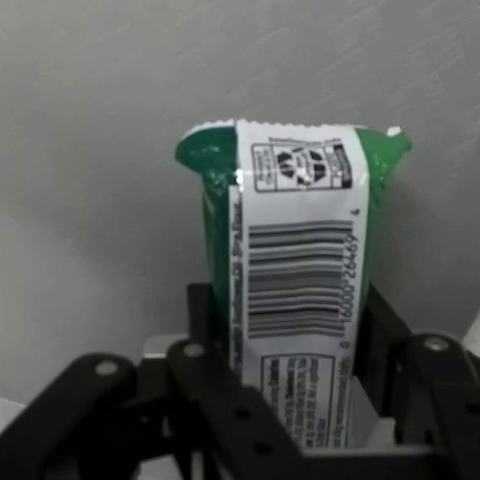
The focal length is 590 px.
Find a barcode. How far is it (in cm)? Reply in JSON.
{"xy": [302, 254], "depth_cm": 13.7}
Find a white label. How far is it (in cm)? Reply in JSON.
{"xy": [298, 196], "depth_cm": 13.1}
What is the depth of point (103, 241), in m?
0.210
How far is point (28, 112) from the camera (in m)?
0.191
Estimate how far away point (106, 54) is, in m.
0.180
